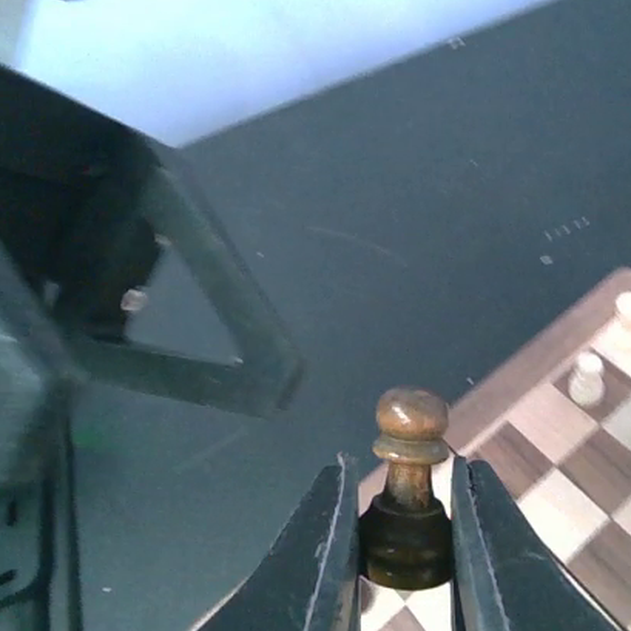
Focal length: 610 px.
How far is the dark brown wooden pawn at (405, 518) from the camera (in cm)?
8.5
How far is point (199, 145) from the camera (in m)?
0.541
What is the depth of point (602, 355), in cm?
30.2
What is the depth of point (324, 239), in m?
0.430
